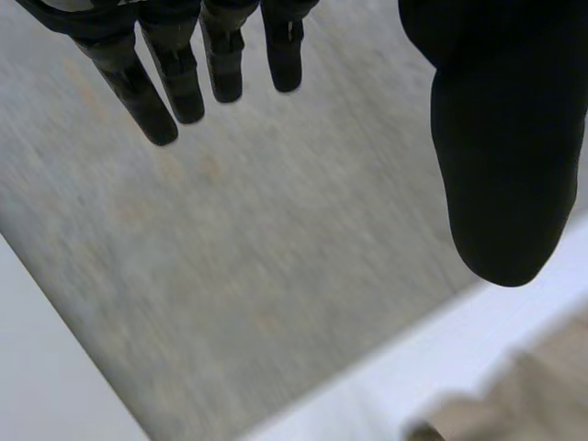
Q: How far back from the lens is the spot at pixel (x=371, y=155)?
A. 13.9 centimeters B. 28.4 centimeters C. 117.4 centimeters D. 57.7 centimeters
A: D. 57.7 centimeters
Q: I'm checking: the spot at pixel (x=163, y=427) further than 100 centimeters from the camera?
A. No B. Yes
A: A. No
Q: From where the camera sits, does the spot at pixel (x=204, y=350) lie nearer than the spot at pixel (x=473, y=336)?
A. Yes B. No
A: B. No
Q: How far does the spot at pixel (x=467, y=356) lie from the point of view of this shot?
A. 46.2 centimeters B. 21.1 centimeters C. 101.5 centimeters D. 222.7 centimeters
A: A. 46.2 centimeters
Q: how far away is the spot at pixel (x=266, y=199) from the spot at pixel (x=467, y=356)
A. 63.1 centimeters B. 35.3 centimeters
A: B. 35.3 centimeters
Q: 100 centimeters: is the spot at pixel (x=335, y=105) farther than that from the camera?
A. No B. Yes
A: A. No
Q: If I'm looking through this camera, how far away is the spot at pixel (x=266, y=199)?
A. 56.4 centimeters B. 106.8 centimeters
A: A. 56.4 centimeters
Q: How far do you reckon the spot at pixel (x=163, y=427) is from the spot at pixel (x=473, y=336)?
A. 99.1 centimeters B. 50.0 centimeters C. 25.2 centimeters D. 196.4 centimeters
A: B. 50.0 centimeters
